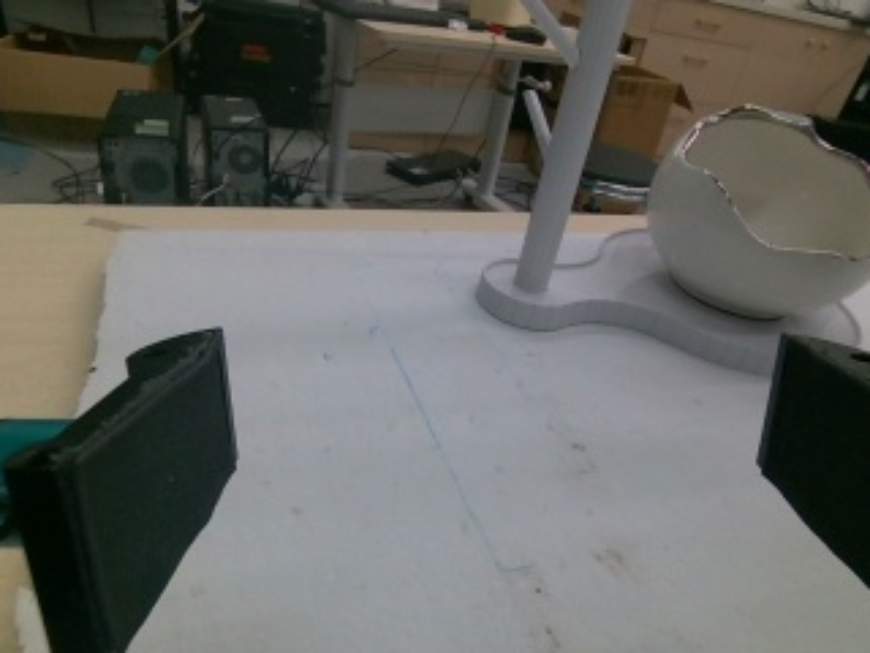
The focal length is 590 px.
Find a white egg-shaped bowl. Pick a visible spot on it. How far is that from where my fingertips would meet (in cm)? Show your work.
Where the fingertips would meet: at (492, 359), depth ≈ 11.2 cm
White egg-shaped bowl: at (776, 221), depth ≈ 39.4 cm
Forward = object depth − fingertip depth = 39.4 − 11.2 = 28.2 cm
Right of the fingertips ≈ 21.8 cm
Down from the fingertips ≈ -7.5 cm
Distance = √(forward² + right² + down²) = √(28.2² + 21.8² + (-7.5)²) = 36.4 cm
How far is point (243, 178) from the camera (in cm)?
156.5
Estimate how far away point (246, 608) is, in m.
0.169
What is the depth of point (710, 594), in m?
0.199
